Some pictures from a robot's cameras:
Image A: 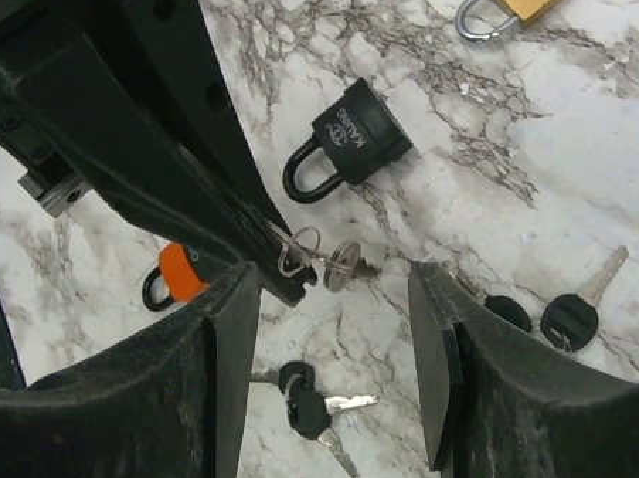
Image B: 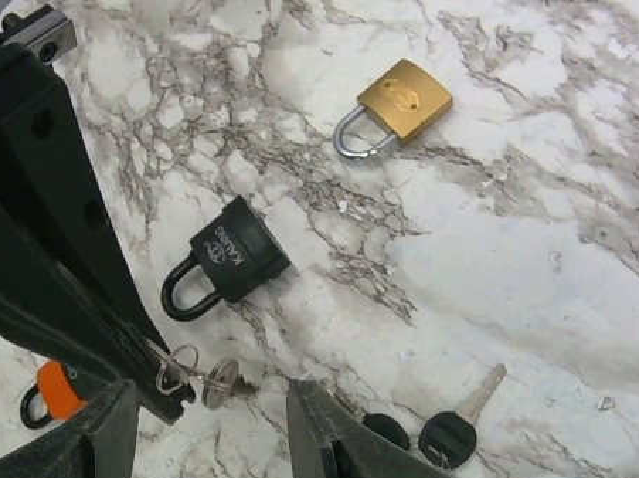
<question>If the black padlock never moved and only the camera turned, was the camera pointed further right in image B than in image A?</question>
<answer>yes</answer>
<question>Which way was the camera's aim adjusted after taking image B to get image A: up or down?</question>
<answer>down</answer>
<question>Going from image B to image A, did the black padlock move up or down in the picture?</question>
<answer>up</answer>
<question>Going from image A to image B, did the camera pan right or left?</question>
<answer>right</answer>
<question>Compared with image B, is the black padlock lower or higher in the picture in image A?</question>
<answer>higher</answer>
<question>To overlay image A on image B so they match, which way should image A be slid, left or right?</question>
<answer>left</answer>
